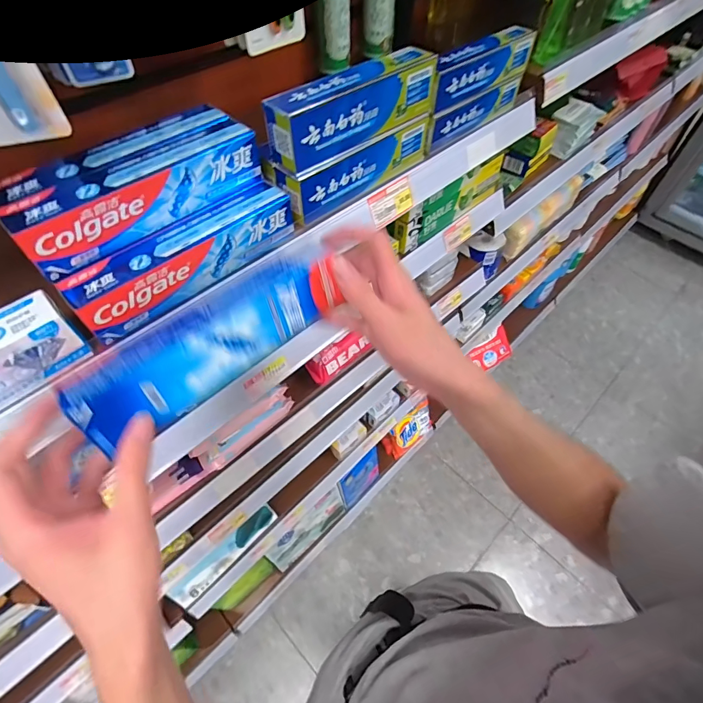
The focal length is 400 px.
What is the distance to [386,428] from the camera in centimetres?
109.8

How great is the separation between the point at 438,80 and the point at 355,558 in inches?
52.63

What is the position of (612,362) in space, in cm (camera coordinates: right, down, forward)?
(110.9, 4.8, 170.7)

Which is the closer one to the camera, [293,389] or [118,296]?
[118,296]

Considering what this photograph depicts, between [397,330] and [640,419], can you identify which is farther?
[640,419]

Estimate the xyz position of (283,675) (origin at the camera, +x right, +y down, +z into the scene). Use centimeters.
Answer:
(-20.1, 95.4, 118.2)

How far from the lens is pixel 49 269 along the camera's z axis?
31.0 centimetres

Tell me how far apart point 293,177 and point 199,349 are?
210 mm

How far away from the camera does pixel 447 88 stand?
456mm

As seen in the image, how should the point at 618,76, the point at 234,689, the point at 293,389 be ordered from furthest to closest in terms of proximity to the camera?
the point at 234,689 > the point at 618,76 > the point at 293,389

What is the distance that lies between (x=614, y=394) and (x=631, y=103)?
1.067 meters

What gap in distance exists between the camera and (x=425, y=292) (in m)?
0.792

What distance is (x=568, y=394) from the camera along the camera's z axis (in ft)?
5.243

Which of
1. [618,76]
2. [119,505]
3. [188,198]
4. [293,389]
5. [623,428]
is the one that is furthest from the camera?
[623,428]

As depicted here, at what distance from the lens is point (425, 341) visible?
312 millimetres

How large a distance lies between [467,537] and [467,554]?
9.8 centimetres

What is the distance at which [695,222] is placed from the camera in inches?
74.61

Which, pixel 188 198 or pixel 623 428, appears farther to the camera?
pixel 623 428

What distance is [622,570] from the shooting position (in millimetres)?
332

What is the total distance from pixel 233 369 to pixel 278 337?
0.042 meters

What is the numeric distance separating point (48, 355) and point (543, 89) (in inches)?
27.43

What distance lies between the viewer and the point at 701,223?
1.888m

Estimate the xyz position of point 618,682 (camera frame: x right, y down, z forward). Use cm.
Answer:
(15.2, 18.8, 22.8)
